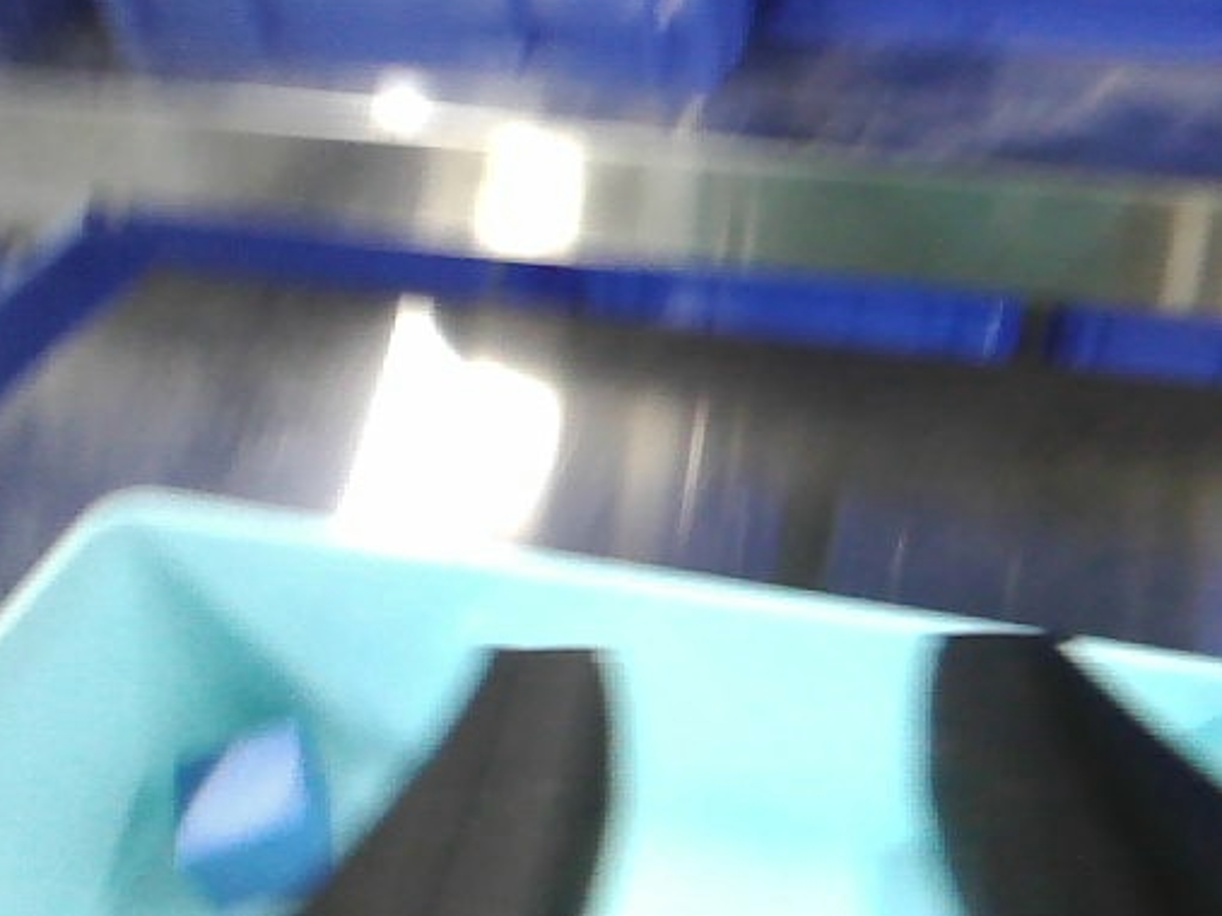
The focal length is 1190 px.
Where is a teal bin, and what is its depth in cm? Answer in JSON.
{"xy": [184, 623], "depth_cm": 35.2}
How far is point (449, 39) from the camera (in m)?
0.559
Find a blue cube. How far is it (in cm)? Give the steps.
Location: (254, 828)
Edge pixels: (238, 738), (261, 898)
Span in the image = sqrt((261 - 238)^2 + (898 - 738)^2) = 162 px
True span ≈ 4.5 cm
Depth = focal length * true span / span in the image = 1190 * 4.5 / 162 = 33.1 cm
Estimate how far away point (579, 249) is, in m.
0.530
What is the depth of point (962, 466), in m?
0.495
